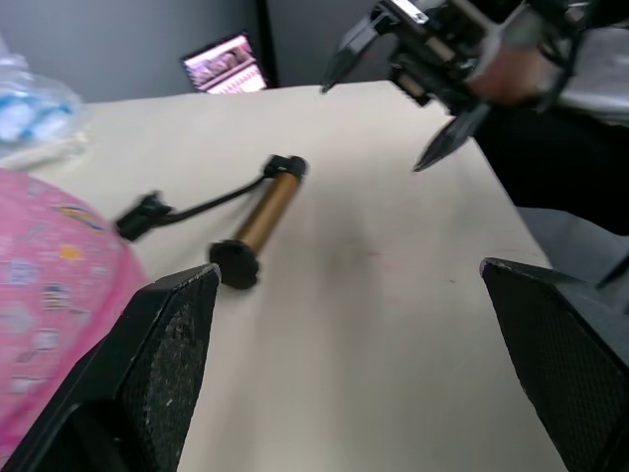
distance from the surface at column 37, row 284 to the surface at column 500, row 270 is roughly 15.5 centimetres
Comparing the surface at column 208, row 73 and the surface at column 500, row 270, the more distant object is the surface at column 208, row 73.
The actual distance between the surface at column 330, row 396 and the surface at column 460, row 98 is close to 21.9 centimetres.
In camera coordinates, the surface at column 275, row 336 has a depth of 27.3 centimetres.
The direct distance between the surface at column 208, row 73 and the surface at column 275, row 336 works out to 81.2 centimetres.
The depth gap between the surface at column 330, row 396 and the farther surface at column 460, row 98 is 4.1 centimetres.
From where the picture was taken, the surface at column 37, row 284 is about 14.1 centimetres away.
